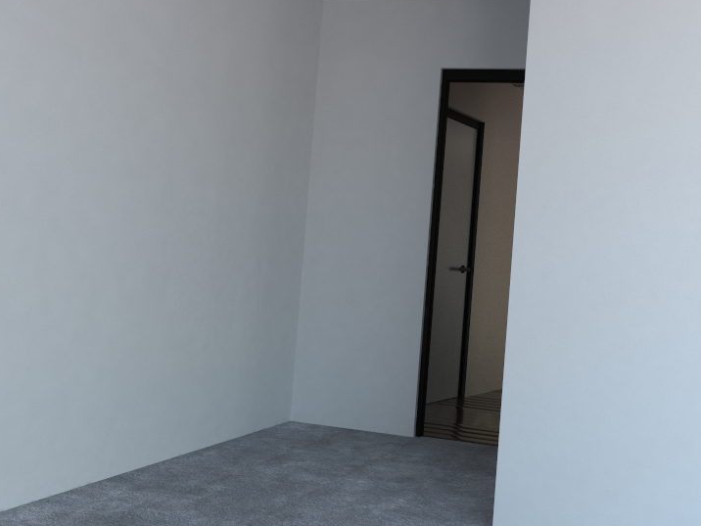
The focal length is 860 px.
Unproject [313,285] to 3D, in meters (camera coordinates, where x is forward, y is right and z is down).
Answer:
(5.13, -0.21, 0.13)

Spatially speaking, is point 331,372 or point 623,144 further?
point 331,372

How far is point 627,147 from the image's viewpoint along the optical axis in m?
2.94

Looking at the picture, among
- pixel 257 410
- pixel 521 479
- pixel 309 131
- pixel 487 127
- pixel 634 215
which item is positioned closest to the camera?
pixel 634 215

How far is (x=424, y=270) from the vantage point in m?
4.86

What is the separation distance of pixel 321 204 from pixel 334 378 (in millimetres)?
1019

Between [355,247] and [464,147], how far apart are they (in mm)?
1694

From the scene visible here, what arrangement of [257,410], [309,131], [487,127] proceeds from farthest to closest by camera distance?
[487,127] > [309,131] > [257,410]

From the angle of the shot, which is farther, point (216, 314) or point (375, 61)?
point (375, 61)

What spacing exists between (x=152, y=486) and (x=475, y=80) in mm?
2716

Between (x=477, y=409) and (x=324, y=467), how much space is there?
2.13 metres

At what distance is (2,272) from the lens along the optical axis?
3.11 metres

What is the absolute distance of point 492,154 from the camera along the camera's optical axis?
261 inches

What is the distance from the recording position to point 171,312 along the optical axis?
158 inches

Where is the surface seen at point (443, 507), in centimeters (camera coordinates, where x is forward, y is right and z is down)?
(345, 37, 98)

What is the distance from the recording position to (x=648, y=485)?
2.86 metres

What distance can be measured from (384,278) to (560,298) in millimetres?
1981

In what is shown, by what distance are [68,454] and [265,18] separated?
2370 mm

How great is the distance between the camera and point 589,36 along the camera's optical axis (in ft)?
9.94

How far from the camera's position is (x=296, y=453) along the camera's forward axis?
14.2ft

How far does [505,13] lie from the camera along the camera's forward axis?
15.5 ft

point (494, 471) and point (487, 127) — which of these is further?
point (487, 127)

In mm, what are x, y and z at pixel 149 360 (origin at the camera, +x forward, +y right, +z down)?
(3888, -861, 422)
